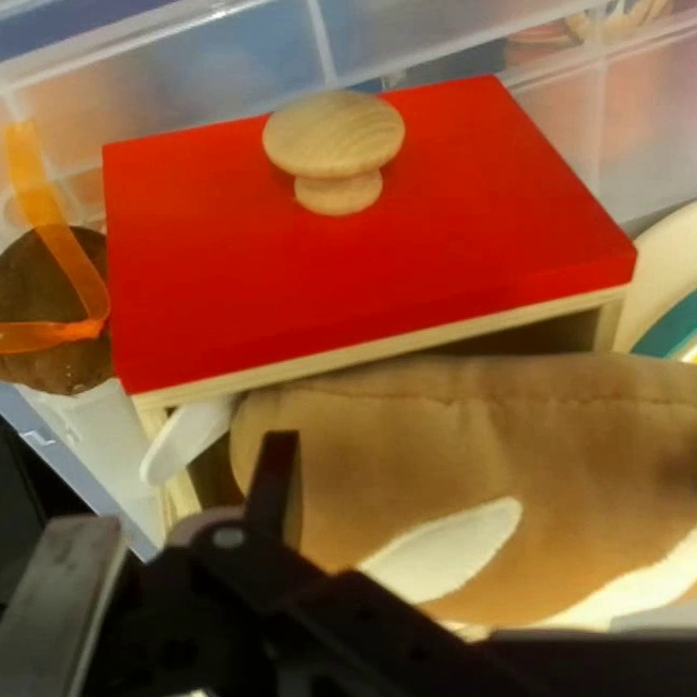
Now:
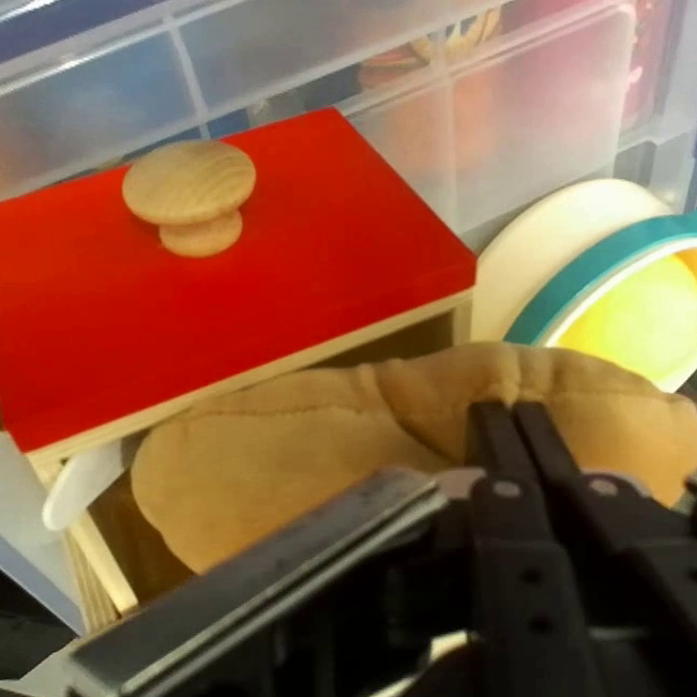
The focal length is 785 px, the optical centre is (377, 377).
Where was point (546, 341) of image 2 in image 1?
[682, 355]
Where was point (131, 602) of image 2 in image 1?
hidden
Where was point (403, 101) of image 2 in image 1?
[550, 81]
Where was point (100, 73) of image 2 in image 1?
[231, 31]
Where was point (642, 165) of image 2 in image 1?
out of view
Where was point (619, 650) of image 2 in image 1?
on the gripper
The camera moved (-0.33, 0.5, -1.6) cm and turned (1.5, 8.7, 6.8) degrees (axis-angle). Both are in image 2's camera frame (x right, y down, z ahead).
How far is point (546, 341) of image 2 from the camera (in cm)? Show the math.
In image 1: (682, 355)
Lens distortion: small
Without the rotation = (682, 355) rotated by (-1.5, -8.7, -6.8) degrees = (548, 349)
Disparity in y = 349 - 341 = 8 px, too small to triangulate
Estimated depth ≈ 31.0 cm
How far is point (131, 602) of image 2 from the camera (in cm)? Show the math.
In image 1: hidden, so can't triangulate
Estimated depth ≈ 21.5 cm
